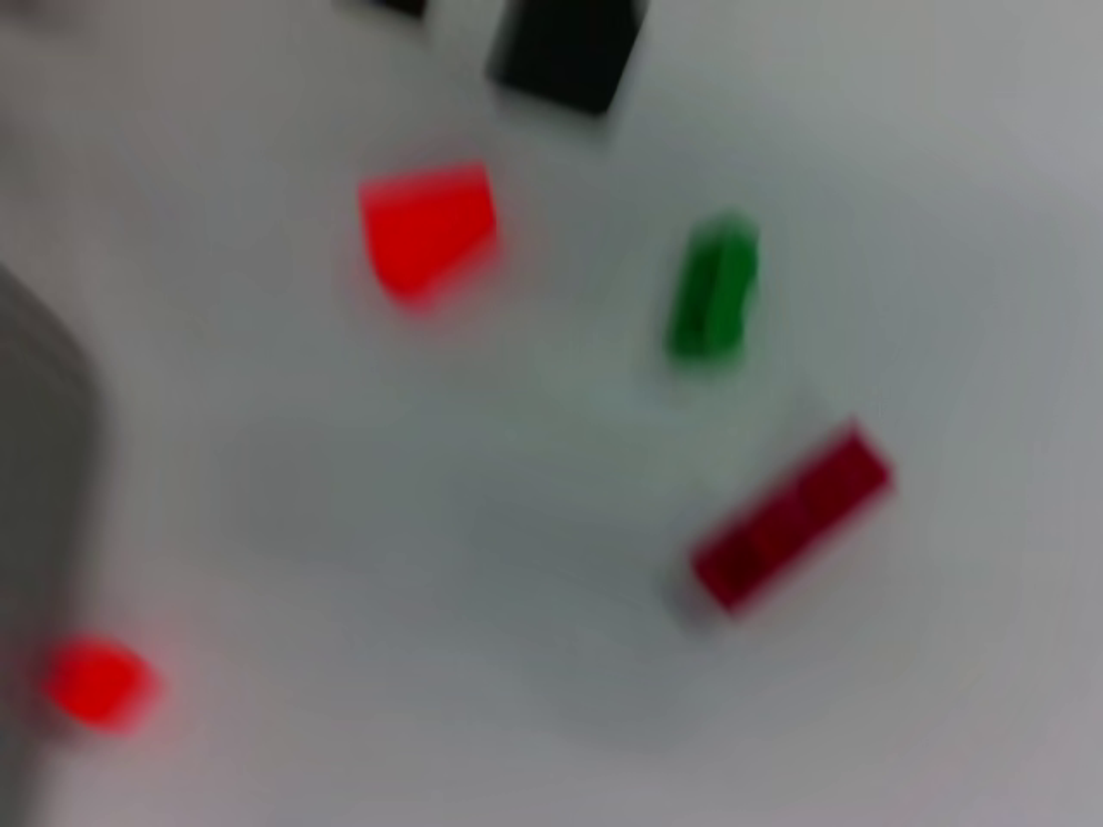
the bright red block breadth: 32 mm
measured depth of the bright red block: 249 mm
